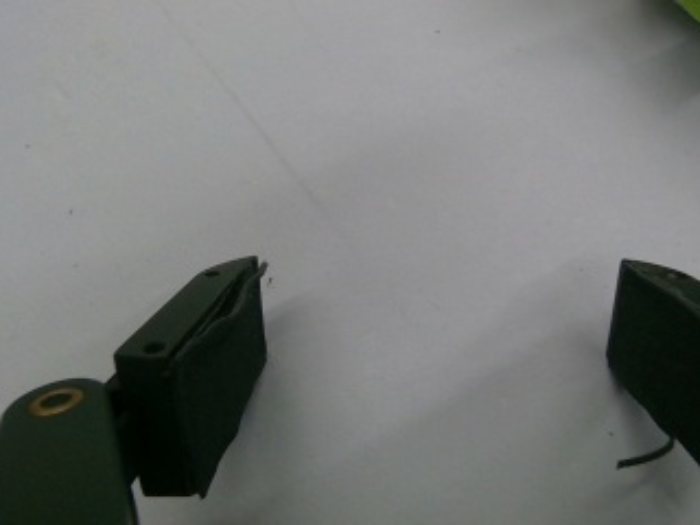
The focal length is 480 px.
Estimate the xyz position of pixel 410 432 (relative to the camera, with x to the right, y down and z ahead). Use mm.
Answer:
(14, 39, 108)

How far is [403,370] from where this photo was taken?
0.114 m

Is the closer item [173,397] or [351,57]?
[173,397]

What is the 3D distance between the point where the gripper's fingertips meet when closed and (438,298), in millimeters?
11

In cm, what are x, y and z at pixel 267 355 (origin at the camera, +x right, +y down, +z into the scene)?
(-2.0, 2.3, 11.9)

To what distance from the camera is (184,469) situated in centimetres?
6.9

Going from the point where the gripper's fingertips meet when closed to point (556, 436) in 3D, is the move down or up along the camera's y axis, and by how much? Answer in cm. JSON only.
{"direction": "down", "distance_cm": 3.4}

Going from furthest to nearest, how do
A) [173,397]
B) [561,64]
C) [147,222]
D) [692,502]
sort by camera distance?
[561,64]
[147,222]
[692,502]
[173,397]

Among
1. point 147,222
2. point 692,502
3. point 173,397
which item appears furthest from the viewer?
point 147,222

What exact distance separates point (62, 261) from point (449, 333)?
0.104 metres

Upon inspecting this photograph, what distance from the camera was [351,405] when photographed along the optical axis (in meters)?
0.112

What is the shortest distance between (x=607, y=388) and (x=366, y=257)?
69 mm

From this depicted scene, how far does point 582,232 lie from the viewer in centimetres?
12.8

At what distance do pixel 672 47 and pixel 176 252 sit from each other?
17.9 cm

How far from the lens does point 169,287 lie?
0.419 ft

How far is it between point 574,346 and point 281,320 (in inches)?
2.93

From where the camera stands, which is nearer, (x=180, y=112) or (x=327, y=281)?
(x=327, y=281)

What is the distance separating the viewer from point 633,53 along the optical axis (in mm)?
157

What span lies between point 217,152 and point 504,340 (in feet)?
0.321

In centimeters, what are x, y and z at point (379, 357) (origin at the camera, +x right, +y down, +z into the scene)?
(0.8, 2.3, 11.6)

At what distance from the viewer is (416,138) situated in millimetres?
145

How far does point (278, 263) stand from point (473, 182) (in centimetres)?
6.1

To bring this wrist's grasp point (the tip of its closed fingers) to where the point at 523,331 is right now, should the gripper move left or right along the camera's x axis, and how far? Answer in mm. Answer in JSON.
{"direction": "right", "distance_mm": 23}

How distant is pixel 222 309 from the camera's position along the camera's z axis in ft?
0.271

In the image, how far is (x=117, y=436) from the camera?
6.2cm

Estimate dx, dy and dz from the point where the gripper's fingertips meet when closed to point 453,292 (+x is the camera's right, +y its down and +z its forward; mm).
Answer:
(6, 1, 11)

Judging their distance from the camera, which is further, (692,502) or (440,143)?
(440,143)
